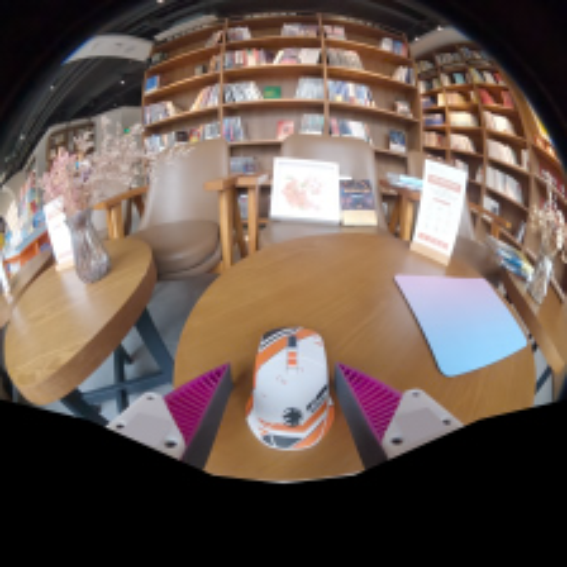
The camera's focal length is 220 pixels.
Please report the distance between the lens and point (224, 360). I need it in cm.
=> Roughly 21.5cm.
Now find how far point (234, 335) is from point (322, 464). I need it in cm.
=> roughly 16.9cm
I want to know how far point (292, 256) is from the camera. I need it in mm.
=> I'd estimate 402mm.
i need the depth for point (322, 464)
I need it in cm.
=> Approximately 12.5cm.
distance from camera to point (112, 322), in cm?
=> 24.5cm, roughly.
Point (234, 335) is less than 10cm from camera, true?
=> no
